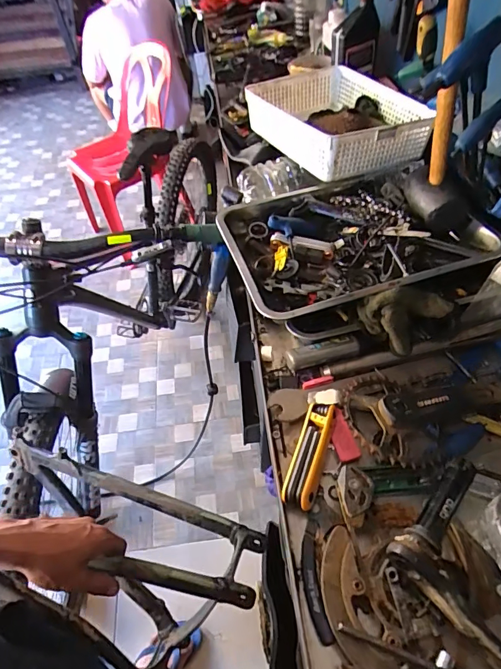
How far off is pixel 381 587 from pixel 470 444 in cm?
21.4

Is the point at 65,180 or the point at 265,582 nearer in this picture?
the point at 265,582

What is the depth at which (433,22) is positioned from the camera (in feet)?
2.363

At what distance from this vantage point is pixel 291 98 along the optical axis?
930 millimetres

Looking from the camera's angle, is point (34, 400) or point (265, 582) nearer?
point (265, 582)

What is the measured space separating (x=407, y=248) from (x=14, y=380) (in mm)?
750

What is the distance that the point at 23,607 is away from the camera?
0.475 meters

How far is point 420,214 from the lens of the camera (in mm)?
688

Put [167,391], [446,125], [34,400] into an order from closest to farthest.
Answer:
[446,125]
[34,400]
[167,391]

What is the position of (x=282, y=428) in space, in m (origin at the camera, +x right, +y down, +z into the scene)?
(0.043, 0.125, 0.580)

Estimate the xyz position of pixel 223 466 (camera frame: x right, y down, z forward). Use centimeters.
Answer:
(-8.9, 43.4, 143.1)

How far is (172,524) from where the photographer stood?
4.283 feet

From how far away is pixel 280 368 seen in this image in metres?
0.636

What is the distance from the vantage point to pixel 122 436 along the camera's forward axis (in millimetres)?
1490

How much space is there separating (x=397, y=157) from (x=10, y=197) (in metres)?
2.208

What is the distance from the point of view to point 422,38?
28.93 inches

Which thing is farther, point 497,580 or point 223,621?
point 223,621

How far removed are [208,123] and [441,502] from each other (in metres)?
2.179

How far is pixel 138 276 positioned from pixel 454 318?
5.061ft

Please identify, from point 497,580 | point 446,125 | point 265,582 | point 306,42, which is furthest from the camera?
point 306,42

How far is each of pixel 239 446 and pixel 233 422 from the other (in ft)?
0.279

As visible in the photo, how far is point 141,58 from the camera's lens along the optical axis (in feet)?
5.112

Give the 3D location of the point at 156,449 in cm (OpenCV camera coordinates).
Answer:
(-31.6, 38.5, 146.0)
